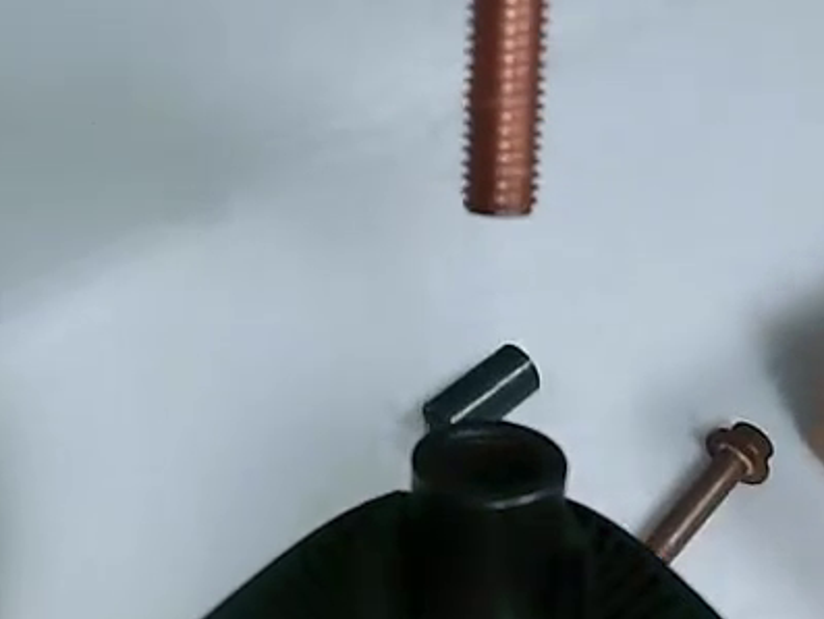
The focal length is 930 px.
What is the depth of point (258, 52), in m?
0.39
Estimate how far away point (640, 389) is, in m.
0.30
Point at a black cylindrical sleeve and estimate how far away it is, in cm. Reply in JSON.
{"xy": [482, 609], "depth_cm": 12.5}
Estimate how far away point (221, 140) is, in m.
0.36
